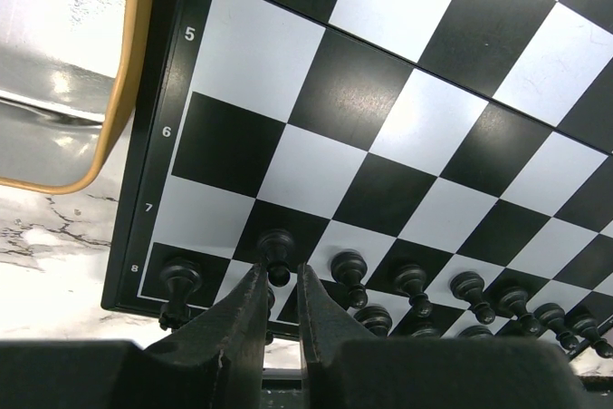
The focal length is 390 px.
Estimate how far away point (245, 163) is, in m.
0.138
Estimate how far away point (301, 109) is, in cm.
12.8
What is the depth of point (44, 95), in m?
0.128
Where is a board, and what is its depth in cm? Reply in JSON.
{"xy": [420, 128], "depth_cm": 13.8}
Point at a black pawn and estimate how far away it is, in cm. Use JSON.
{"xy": [278, 247], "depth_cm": 15.8}
